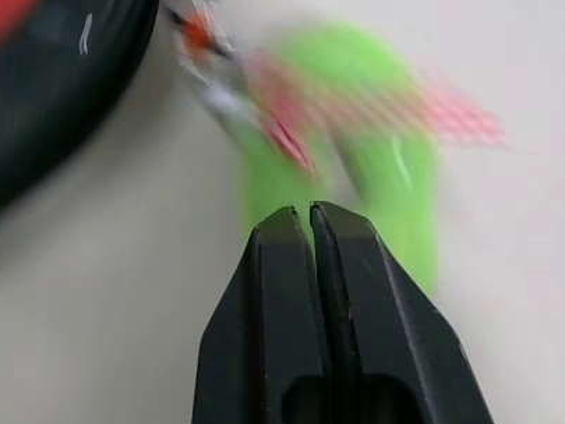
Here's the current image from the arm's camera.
Quick check: how far is point (x=352, y=197) from point (x=53, y=243), in cm? Tell me briefly. ~6.9 cm
how much further back is point (x=53, y=243) compared to point (x=311, y=332)
Use cm. Tell me briefly. Close to 4.9 cm.
Please determine how far apart point (x=328, y=311) and point (x=221, y=378) are. Use cm. Answer in a sentence. I'd say 1.7 cm.
Measure point (x=311, y=332) to point (x=41, y=170), straight line. Use cm. Tell me briefly. 7.6 cm
Can you tell if point (x=41, y=170) is closer to the camera than point (x=345, y=254)? Reply YES or NO. NO
Which one's nearer, point (x=352, y=197) or point (x=328, y=311)? Tell me briefly. Point (x=328, y=311), I think.
Camera-to-point (x=221, y=378) range, in cm? Tell me briefly. Looks like 6.3 cm.
